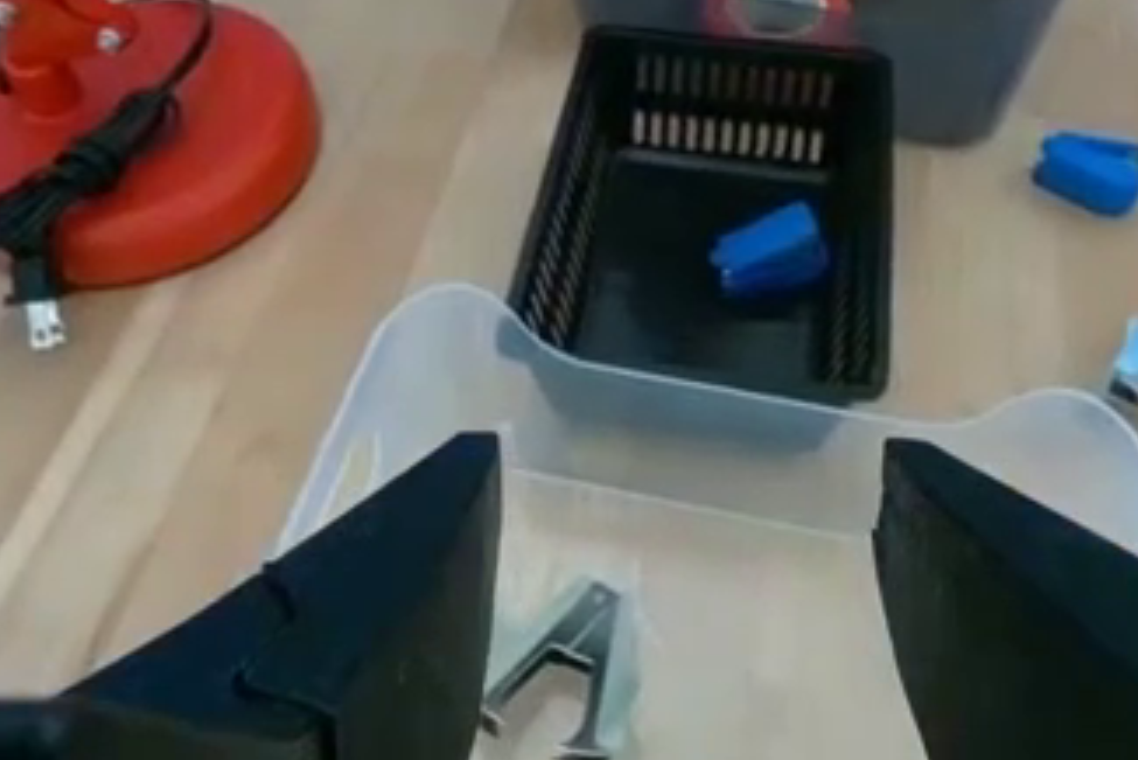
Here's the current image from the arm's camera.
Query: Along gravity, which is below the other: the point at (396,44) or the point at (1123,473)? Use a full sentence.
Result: The one that's lower is the point at (396,44).
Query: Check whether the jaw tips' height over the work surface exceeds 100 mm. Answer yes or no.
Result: Yes
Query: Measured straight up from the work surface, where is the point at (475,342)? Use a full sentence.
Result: Relative to the work surface, the height of the point at (475,342) is 62 mm.
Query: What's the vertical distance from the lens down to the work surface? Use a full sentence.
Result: The lens's height over the work surface is 318 mm.
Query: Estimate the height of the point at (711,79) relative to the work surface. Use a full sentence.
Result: Relative to the work surface, the height of the point at (711,79) is 38 mm.
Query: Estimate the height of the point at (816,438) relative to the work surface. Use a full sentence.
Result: Measured up from the work surface, the point at (816,438) is at 37 mm.
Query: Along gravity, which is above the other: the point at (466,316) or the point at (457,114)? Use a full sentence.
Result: The one that's higher is the point at (466,316).
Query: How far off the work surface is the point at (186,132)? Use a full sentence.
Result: Measured up from the work surface, the point at (186,132) is at 28 mm.
